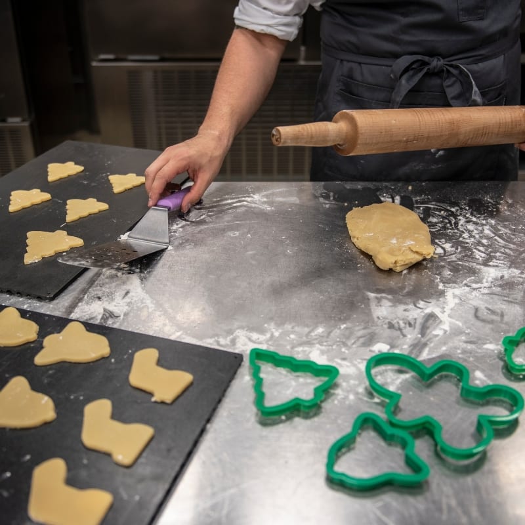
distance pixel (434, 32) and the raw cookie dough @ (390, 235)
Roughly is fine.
approximately 0.30 metres
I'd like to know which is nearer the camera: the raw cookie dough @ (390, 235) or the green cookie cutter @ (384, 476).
the green cookie cutter
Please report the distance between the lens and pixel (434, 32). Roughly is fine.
approximately 1.15 metres
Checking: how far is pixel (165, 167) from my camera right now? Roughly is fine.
approximately 1.10 metres
